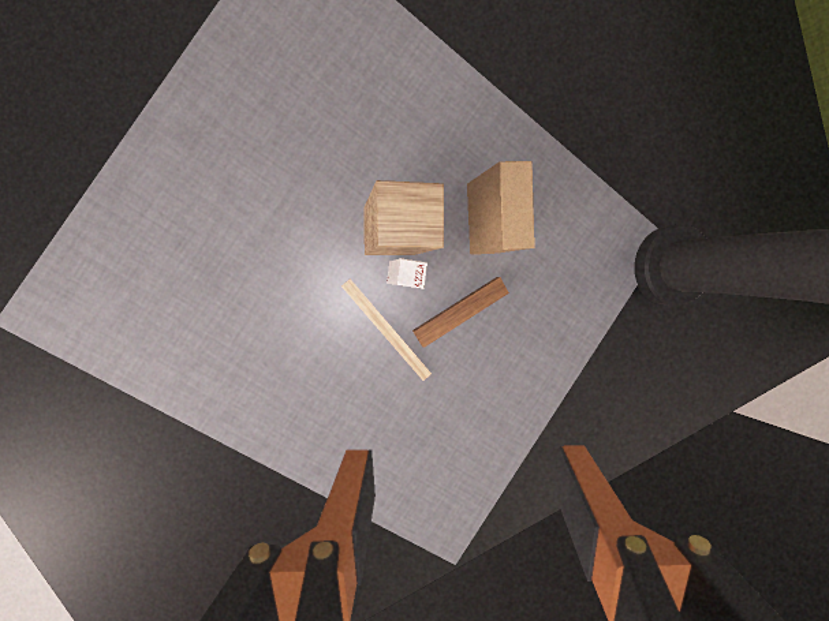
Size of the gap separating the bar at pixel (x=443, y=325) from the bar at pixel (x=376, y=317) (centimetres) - 1.1 cm
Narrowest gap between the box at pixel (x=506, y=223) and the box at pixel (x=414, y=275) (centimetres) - 6.2 cm
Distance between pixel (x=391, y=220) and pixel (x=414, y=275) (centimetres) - 7.0 cm
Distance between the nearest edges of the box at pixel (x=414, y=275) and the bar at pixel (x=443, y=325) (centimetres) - 4.0 cm
